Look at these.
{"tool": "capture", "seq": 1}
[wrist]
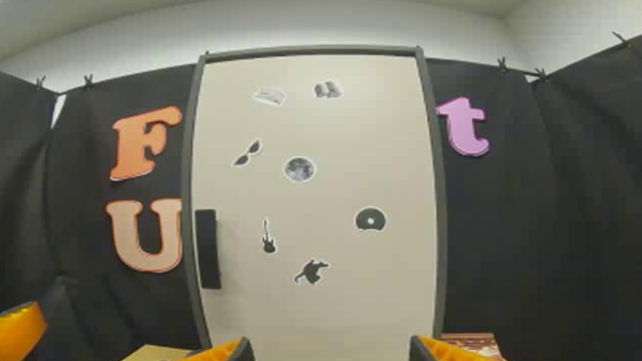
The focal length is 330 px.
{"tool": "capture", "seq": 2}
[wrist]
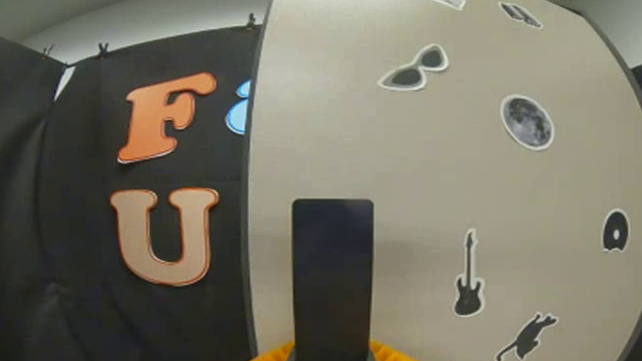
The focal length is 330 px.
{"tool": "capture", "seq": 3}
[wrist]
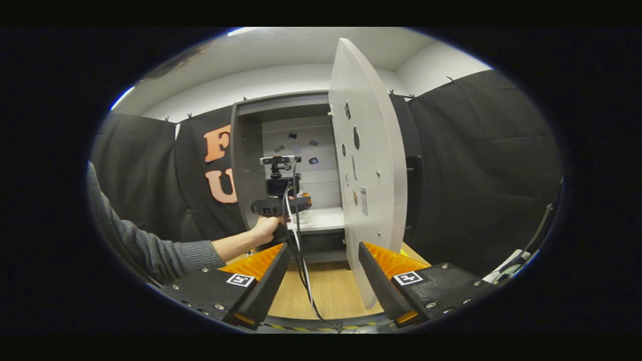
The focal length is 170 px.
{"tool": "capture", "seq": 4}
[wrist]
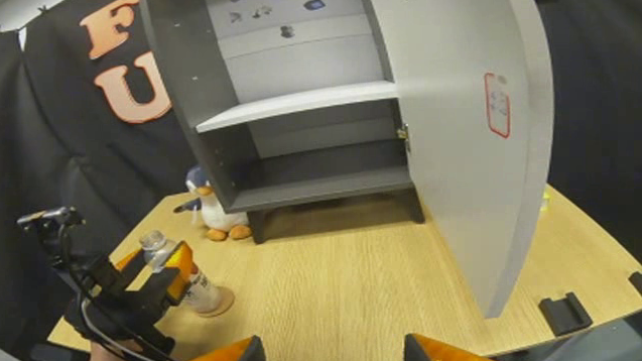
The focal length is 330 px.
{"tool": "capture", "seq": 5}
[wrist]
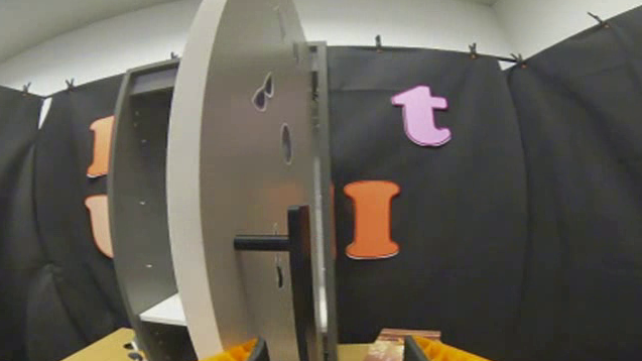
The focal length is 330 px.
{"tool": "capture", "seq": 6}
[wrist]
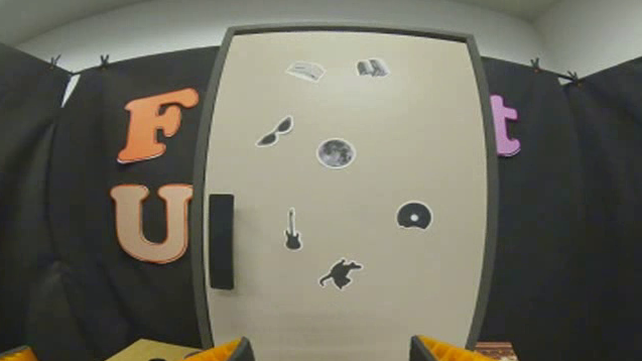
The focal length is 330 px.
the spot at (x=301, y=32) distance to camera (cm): 37.2
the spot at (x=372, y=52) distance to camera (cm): 35.6
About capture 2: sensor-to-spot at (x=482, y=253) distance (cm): 17.6
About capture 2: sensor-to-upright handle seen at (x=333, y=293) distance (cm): 11.6
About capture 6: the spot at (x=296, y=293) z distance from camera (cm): 31.6
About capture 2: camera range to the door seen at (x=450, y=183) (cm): 18.3
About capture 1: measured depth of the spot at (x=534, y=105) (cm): 114.7
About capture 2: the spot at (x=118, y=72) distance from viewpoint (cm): 78.0
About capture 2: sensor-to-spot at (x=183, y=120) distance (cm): 79.4
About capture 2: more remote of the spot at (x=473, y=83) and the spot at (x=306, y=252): spot at (x=473, y=83)
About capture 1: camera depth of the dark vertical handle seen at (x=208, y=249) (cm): 43.9
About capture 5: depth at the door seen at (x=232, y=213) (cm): 13.6
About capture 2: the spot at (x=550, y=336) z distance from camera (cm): 16.6
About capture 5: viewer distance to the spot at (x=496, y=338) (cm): 70.1
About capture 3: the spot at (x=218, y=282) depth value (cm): 5.4
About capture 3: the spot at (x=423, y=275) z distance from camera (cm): 6.0
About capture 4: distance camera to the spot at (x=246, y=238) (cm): 57.8
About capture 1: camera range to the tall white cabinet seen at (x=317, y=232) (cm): 47.0
